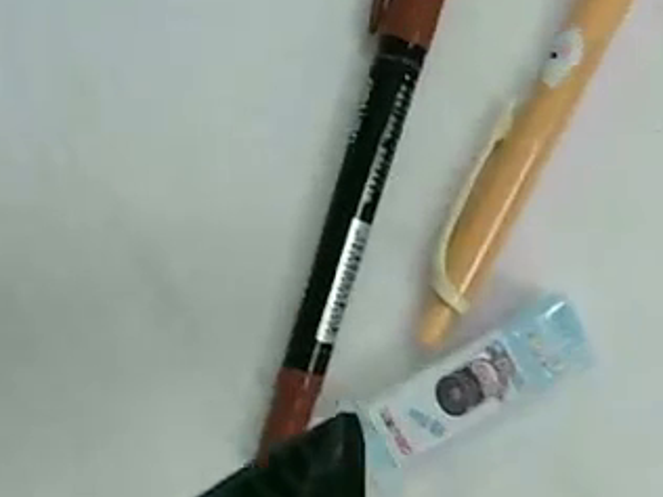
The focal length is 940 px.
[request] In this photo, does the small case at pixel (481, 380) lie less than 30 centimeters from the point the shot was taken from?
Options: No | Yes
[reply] Yes
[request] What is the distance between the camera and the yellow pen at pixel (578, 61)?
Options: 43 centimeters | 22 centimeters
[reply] 22 centimeters
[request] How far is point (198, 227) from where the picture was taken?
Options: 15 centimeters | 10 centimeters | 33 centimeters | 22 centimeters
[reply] 22 centimeters
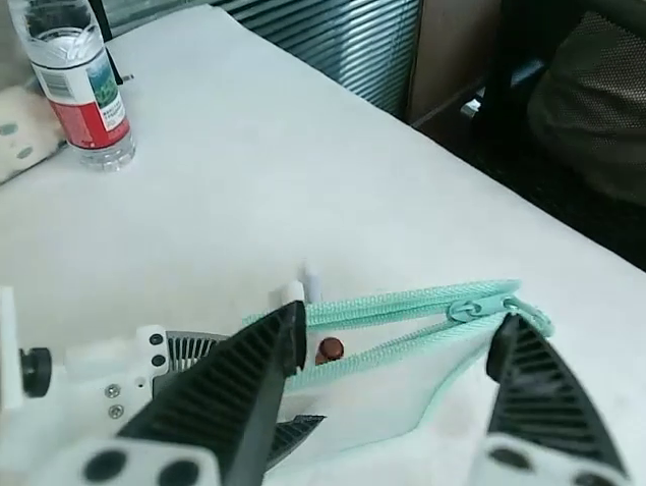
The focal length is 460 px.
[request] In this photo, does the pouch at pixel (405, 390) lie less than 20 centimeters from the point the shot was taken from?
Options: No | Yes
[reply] No
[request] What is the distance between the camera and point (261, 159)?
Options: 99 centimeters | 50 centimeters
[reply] 50 centimeters
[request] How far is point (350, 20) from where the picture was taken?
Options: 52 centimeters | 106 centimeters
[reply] 106 centimeters
